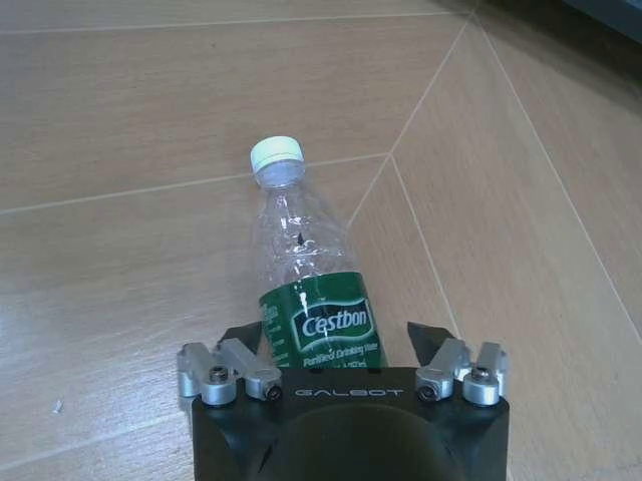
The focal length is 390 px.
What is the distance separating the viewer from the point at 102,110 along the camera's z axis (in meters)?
0.273

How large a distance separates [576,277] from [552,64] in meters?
0.219

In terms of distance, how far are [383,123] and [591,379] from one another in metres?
0.239

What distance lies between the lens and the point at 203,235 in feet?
0.837

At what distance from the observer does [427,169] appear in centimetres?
30.7

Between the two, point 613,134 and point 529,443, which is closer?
point 529,443

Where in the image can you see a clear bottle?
[306,276]

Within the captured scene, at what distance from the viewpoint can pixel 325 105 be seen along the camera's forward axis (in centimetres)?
31.0

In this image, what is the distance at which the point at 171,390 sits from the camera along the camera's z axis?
22.1 cm

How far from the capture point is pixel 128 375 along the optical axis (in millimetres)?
219

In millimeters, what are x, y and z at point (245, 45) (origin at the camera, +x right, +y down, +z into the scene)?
(-58, -162, 316)

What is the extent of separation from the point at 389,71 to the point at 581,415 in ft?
0.973

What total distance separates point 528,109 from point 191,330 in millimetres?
338

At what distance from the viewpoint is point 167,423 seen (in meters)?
0.215

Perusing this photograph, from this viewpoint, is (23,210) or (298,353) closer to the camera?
(298,353)

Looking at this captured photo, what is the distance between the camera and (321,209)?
226mm

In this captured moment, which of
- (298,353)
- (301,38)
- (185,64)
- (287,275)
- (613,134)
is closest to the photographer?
(298,353)

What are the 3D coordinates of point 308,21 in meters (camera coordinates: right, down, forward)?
(-0.007, -0.194, 0.338)
